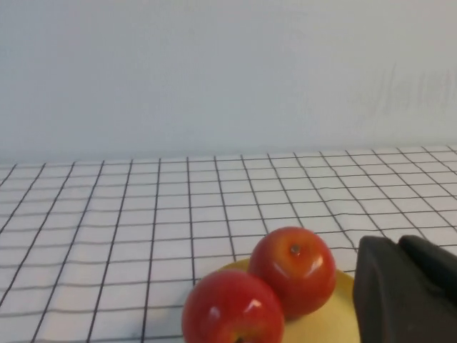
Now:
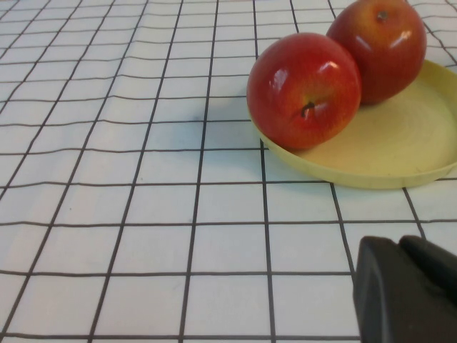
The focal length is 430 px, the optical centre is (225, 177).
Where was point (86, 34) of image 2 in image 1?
[29, 234]
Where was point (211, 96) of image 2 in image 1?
[149, 307]
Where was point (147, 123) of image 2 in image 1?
[85, 341]
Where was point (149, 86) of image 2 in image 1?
[89, 295]
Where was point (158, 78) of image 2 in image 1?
[98, 286]
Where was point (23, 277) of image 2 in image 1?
out of view
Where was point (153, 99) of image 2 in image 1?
[92, 312]
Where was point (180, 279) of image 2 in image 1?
out of view
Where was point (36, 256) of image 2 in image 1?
out of view
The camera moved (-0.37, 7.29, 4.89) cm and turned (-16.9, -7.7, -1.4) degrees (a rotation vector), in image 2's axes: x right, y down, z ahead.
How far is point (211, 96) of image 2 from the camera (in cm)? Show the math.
In image 1: (149, 307)
Lens distortion: small
Without the rotation = (149, 307) rotated by (16.9, 7.7, 1.4) degrees = (208, 174)
Disparity in y = 174 - 96 = 78 px
Pixels from centre = 174 - 177 = -3 px
Depth = (focal length × move down - pixels from centre × move ahead) / disparity = (430 × 7.29 - (-3) × 4.89) / 78 = (3134.7 - (-14.67)) / 78 = 3149.37 / 78 = 40.4 cm
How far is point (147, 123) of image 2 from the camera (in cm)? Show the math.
In image 1: (85, 341)
Lens distortion: small
Without the rotation = (85, 341) rotated by (16.9, 7.7, 1.4) degrees = (151, 201)
Disparity in y = 201 - 123 = 78 px
Pixels from centre = 201 - 177 = 24 px
Depth = (focal length × move down - pixels from centre × move ahead) / disparity = (430 × 7.29 - 24 × 4.89) / 78 = (3134.7 - 117.36) / 78 = 3017.34 / 78 = 38.7 cm
